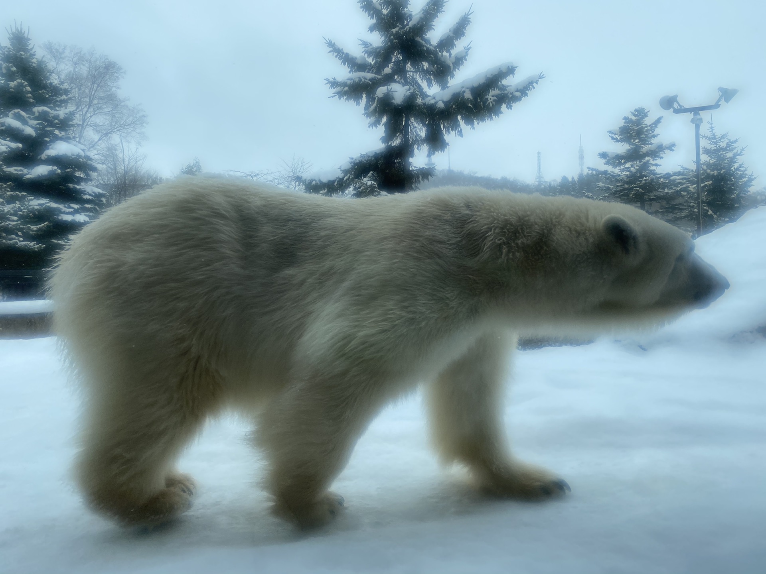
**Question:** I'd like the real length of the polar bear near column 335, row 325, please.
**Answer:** 1.95m.

